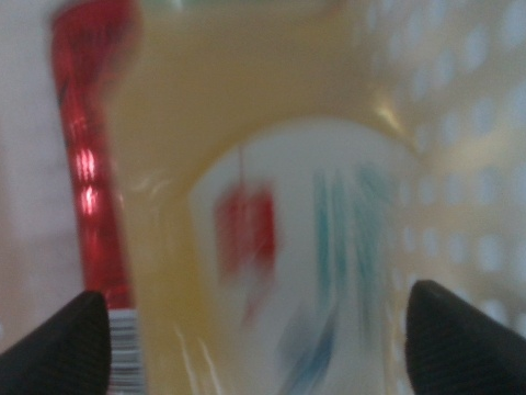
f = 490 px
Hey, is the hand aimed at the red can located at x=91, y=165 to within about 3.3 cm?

No

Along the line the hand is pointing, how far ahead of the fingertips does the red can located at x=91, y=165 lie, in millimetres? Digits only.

110

